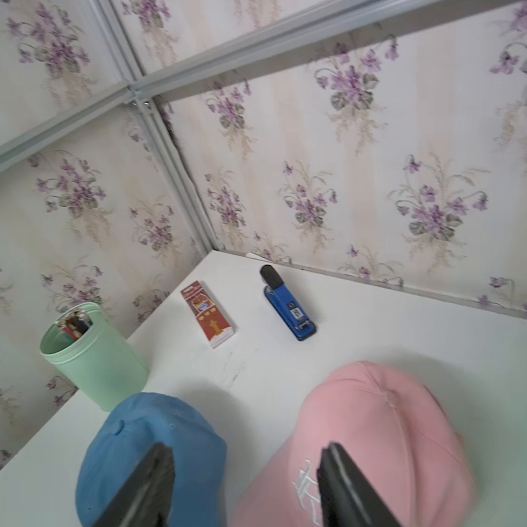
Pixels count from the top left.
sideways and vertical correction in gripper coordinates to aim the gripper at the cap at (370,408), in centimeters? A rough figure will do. Right 12 centimeters; down 15 centimeters.
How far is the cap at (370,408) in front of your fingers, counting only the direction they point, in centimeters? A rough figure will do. 16 centimeters.
